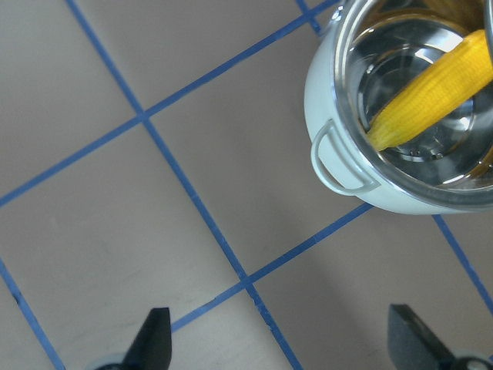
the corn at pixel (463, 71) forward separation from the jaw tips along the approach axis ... 19.8 cm
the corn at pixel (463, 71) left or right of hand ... right
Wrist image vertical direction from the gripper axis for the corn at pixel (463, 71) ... up
